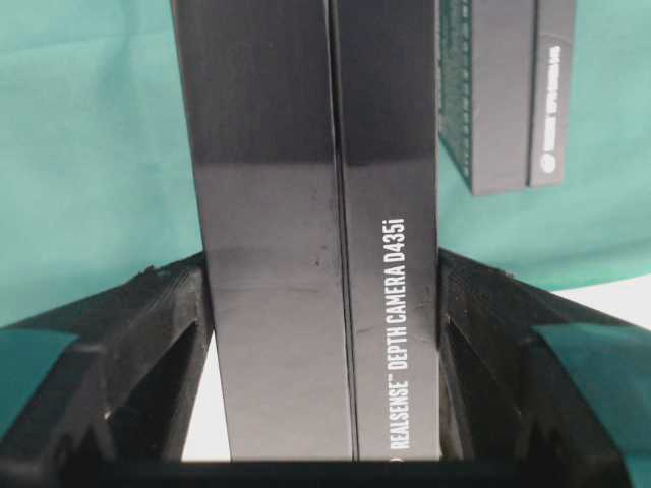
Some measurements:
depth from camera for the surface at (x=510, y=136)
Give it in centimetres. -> Roughly 36.5 cm
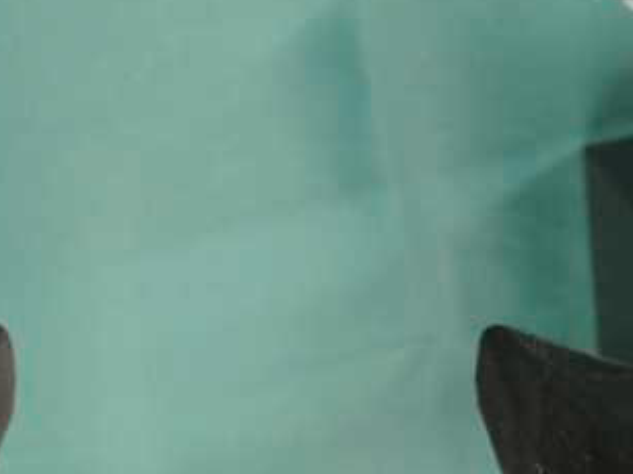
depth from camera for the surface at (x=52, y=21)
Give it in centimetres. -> Roughly 37.3 cm
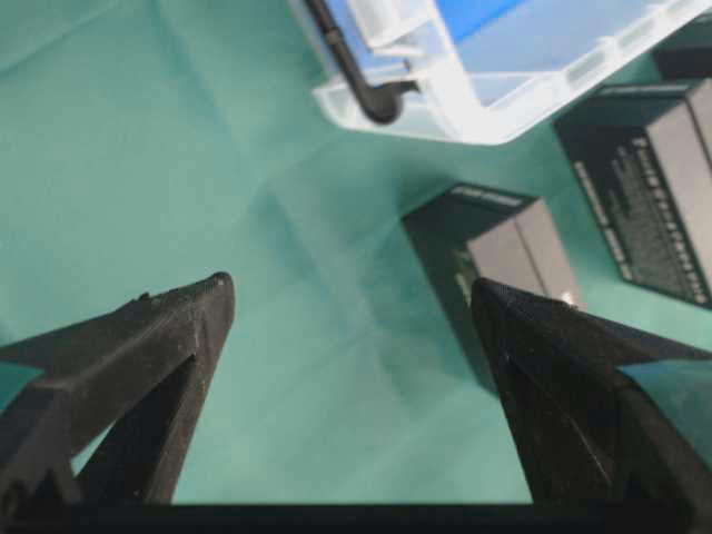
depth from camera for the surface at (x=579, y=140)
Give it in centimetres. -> Roughly 47.2 cm
